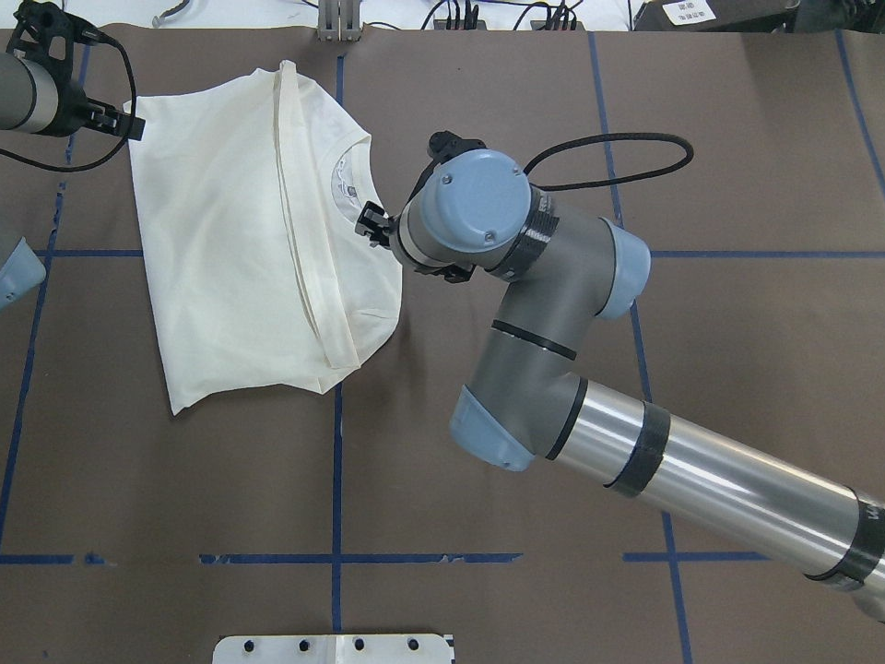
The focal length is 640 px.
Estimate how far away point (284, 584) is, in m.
0.747
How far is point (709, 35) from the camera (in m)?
1.044
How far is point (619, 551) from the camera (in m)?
0.762
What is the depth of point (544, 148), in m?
0.969
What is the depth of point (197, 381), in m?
0.804
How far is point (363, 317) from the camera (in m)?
0.859
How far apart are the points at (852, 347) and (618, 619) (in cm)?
49.3
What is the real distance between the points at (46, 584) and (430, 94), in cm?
84.7
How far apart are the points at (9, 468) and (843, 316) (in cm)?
110.1
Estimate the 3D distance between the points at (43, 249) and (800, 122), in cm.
113.2
